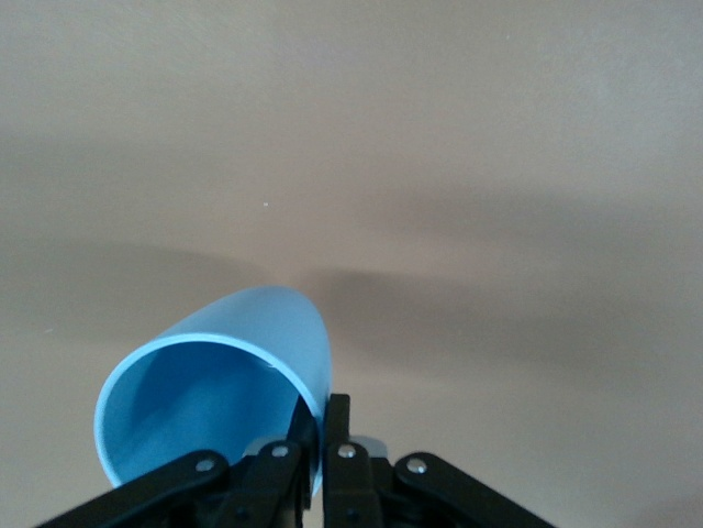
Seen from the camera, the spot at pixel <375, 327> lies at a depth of 31.8 centimetres.
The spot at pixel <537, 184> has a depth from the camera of 27.9 centimetres.
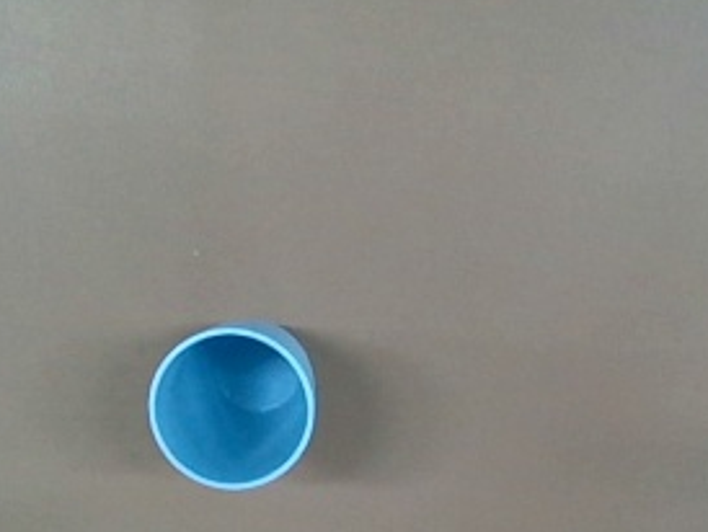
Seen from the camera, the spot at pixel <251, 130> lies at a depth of 56.6 centimetres.
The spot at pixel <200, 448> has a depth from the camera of 49.9 centimetres.
